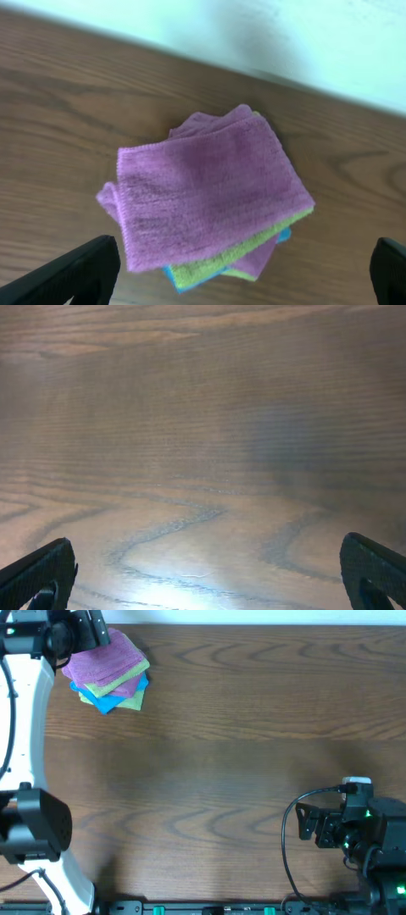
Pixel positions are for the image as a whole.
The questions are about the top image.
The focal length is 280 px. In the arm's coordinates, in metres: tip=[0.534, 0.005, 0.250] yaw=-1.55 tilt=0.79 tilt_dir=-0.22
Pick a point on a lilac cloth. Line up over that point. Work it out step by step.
Lilac cloth: pixel (207, 191)
Going straight down, the gripper lands at: (200, 243)
Gap right in the picture ≈ 0.005 m
Gap up in the picture ≈ 0.044 m
Picture right, in the arm's axes = (cos(yaw), sin(yaw)) = (cos(-1.55), sin(-1.55)) = (0.021, -1.000)
Picture up, in the arm's axes = (-sin(yaw), cos(yaw)) = (1.000, 0.021)
Move = gap right · picture right + gap up · picture up = 0.005 · (0.021, -1.000) + 0.044 · (1.000, 0.021) = (0.044, -0.004) m
Target = tip + move = (0.534, 0.005) + (0.044, -0.004) = (0.578, 0.001) m
Distance to move = √(0.044² + (-0.004)²) = 0.044 m
Lined up to begin with (within 0.02 m)? 0.044 ≥ 0.02, so no
